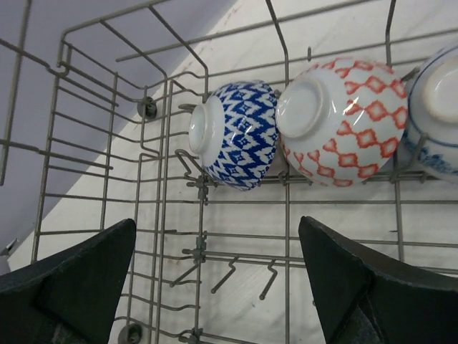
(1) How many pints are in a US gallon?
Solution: Eight pints.
(2) How much approach distance remains between the fingertips and the red-patterned bowl seen at (340, 122)? Measure in millimeters. Just the number.
Solution: 80
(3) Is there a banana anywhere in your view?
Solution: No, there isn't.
(4) Verify: TCP axis passes within 50 mm of the red-patterned bowl seen at (340, 122). Write 1 for yes and 0 for no.
Solution: 0
(5) How much farther forward along the approach axis is the blue-patterned bowl seen at (236, 132) than the fingertips? Measure in millimeters. Just the number.
Solution: 106
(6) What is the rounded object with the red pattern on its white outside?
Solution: A bowl.
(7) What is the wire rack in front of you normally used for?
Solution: Holding dishes for washing or drying.
